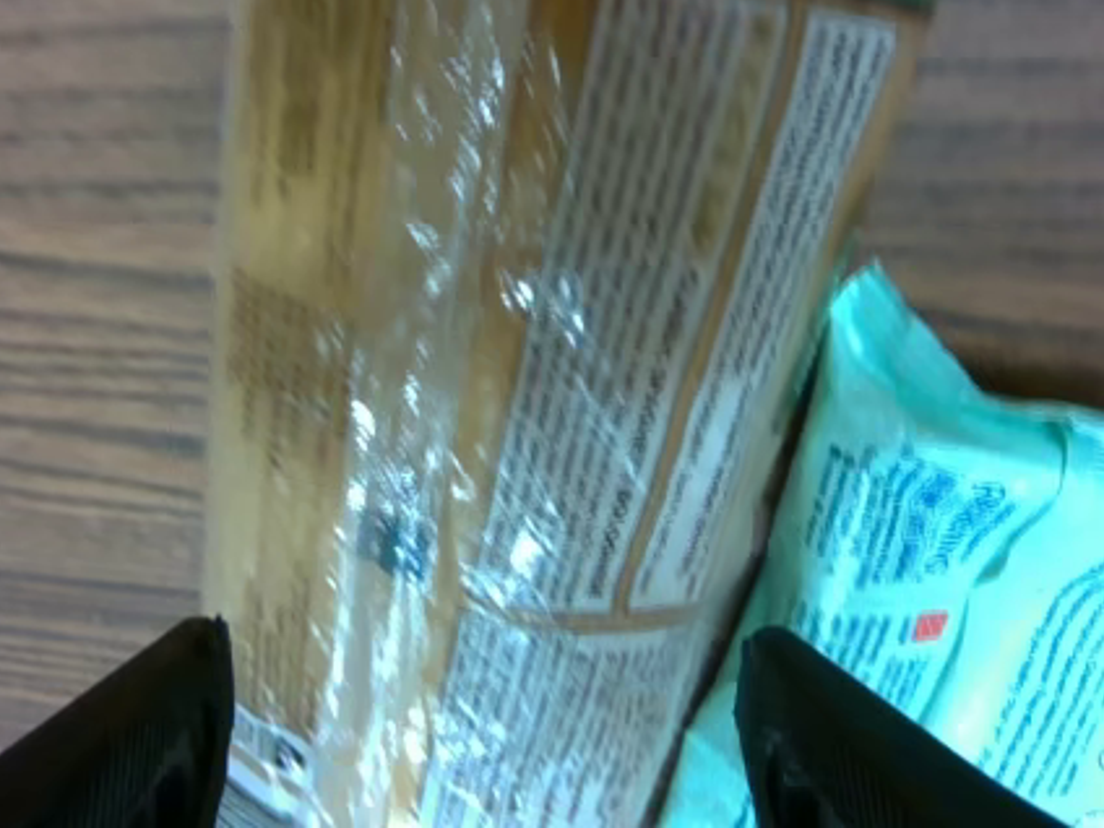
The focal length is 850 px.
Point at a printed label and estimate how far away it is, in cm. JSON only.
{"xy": [850, 42], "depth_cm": 8.4}
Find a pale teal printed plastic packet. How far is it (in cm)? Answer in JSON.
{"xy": [1053, 563], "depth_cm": 11.3}
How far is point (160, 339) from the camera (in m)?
0.141
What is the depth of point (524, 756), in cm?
12.0
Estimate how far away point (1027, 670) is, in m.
0.124
